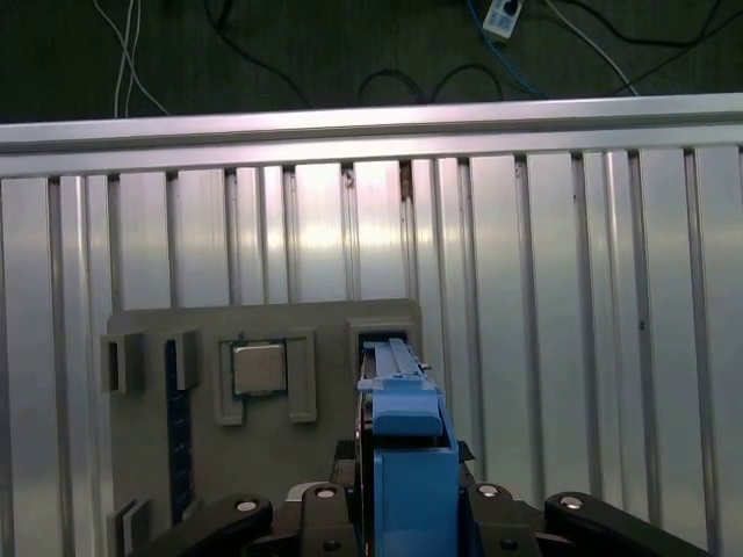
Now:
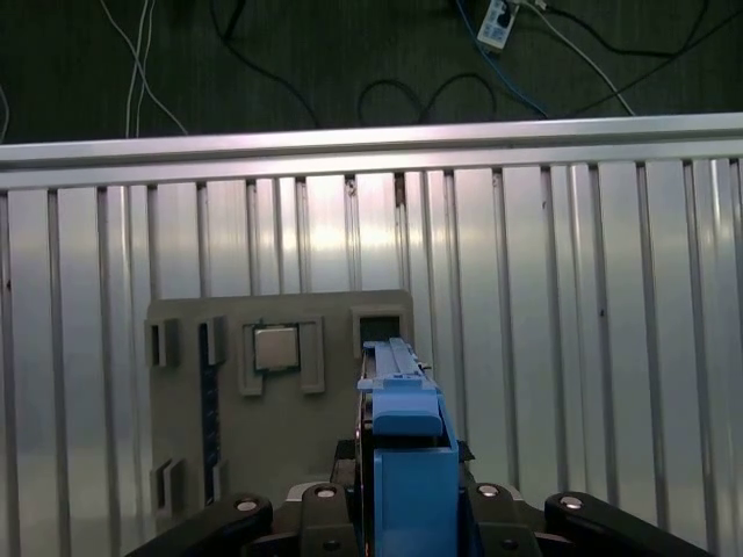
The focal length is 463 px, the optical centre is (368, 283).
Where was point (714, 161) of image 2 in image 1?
out of view
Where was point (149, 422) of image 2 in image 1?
[110, 456]
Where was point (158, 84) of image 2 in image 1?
[147, 75]
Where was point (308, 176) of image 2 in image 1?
[297, 165]
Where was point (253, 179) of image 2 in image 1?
[233, 168]
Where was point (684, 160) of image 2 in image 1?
[739, 146]
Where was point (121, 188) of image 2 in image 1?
[77, 179]
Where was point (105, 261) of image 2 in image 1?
[58, 265]
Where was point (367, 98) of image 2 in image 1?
[367, 89]
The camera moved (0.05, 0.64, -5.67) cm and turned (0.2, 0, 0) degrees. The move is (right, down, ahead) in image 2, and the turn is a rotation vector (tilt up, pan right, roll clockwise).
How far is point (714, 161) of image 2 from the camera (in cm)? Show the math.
Same point in image 1: out of view, so can't triangulate
Depth by eye ≈ 37.7 cm
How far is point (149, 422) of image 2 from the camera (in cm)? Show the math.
Same point in image 1: (110, 456)
Lens distortion: small
With the camera's turn undone = (110, 456) rotated by (-0.2, 0, 0) degrees = (110, 458)
Disparity in x = 110 - 149 = -39 px
Pixels from centre = 110 - 368 = -258 px
Depth = (focal length * move right - pixels from centre * move ahead) / disparity = (463 * 0.05 - (-258) * (-5.67)) / (-39) = (23.15 - 1462.86) / (-39) = -1439.71 / (-39) = 36.9 cm
